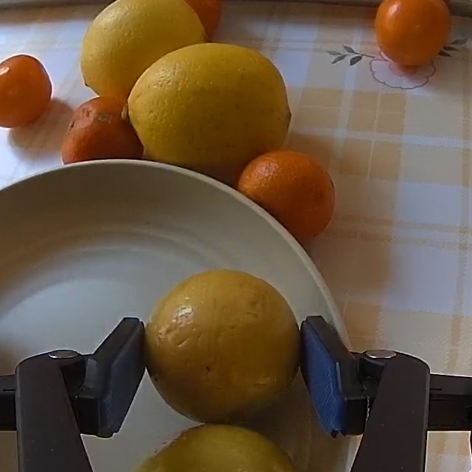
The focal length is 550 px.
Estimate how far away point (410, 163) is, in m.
0.218
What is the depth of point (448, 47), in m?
0.250
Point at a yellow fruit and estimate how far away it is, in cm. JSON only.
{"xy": [223, 345], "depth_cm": 12.5}
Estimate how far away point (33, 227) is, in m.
0.221
